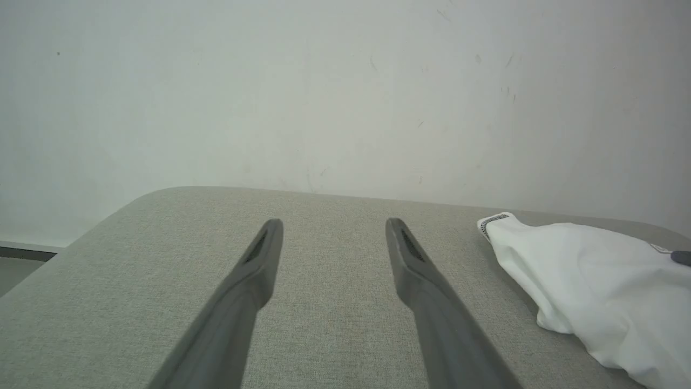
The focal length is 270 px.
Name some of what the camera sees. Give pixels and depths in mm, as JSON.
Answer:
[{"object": "shirt", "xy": [594, 280], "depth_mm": 217}]

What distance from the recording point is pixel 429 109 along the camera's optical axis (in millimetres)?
554

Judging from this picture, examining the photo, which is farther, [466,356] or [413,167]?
[413,167]

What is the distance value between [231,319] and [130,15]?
2.213 feet

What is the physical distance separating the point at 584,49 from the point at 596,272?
506 mm

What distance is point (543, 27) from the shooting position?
0.48 metres

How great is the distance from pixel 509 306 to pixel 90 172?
90.0 centimetres

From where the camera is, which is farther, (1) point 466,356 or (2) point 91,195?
(2) point 91,195

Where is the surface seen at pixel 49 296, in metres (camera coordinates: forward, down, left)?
(0.245, 0.107, 0.291)

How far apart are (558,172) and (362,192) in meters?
0.47

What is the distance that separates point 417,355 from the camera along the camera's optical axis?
21.4 cm

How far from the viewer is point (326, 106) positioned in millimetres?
558

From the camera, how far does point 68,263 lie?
0.956 ft

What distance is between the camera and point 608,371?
0.21 meters

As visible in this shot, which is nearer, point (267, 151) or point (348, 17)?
point (348, 17)

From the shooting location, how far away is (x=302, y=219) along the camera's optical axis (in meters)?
0.39

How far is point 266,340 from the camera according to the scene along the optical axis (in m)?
0.21

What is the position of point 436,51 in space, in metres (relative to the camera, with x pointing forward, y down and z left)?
(0.505, -0.264, -0.178)
